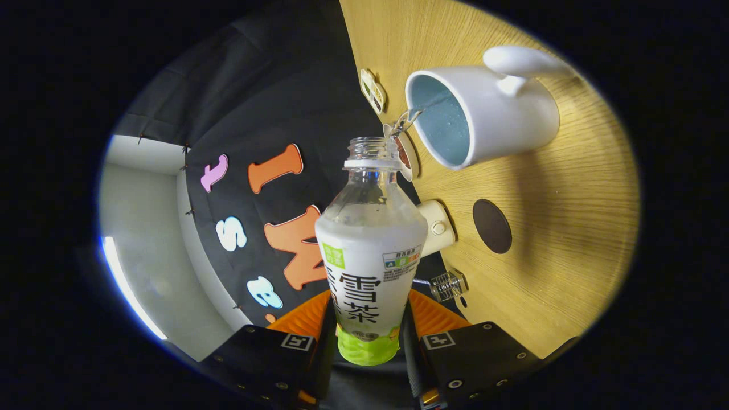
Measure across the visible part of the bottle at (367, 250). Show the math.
True size: about 5.0 cm
Opposite edges: (323, 260), (425, 239)
Size in the image = sqrt((425 - 323)^2 + (260 - 239)^2) = 104 px
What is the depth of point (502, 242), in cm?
20.5
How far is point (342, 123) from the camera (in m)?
0.66
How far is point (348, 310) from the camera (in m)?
0.10
